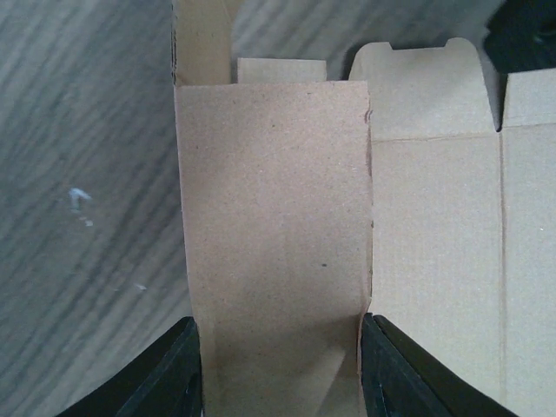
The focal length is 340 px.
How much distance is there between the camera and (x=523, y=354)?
187 millimetres

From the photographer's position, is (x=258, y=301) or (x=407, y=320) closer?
(x=258, y=301)

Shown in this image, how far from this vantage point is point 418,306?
0.617 feet

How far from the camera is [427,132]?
0.596 ft

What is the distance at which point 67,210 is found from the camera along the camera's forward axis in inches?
7.63

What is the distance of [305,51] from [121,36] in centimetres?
10.2

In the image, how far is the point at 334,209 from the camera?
0.09 meters

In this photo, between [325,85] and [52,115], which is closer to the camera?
[325,85]

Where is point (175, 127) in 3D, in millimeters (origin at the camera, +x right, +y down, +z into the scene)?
(-59, -47, 188)

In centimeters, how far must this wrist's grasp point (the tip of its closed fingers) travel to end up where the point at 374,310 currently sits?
10.9

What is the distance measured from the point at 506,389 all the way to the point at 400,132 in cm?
15.6

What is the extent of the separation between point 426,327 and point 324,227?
0.14 m

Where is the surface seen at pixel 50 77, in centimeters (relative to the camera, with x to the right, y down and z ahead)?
(-13.0, -7.5, 18.9)

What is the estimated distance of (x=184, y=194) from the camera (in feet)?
0.28

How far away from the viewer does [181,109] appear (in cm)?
8.4

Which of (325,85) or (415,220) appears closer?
(325,85)

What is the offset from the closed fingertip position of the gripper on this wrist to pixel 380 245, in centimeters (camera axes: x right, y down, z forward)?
(5.3, -1.6, 9.2)

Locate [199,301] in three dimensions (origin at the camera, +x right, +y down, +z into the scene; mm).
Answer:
(-21, 23, 86)

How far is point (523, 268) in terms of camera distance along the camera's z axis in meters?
0.18

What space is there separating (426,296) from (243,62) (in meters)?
0.16

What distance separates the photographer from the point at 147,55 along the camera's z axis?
0.19m

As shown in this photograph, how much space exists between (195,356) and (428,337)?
16.1 centimetres

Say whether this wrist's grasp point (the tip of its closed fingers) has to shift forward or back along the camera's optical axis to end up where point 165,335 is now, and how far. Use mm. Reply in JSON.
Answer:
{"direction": "back", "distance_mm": 19}

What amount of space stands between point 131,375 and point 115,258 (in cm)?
15.0

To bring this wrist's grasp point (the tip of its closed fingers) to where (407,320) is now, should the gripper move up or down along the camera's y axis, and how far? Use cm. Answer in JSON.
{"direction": "down", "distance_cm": 2.6}
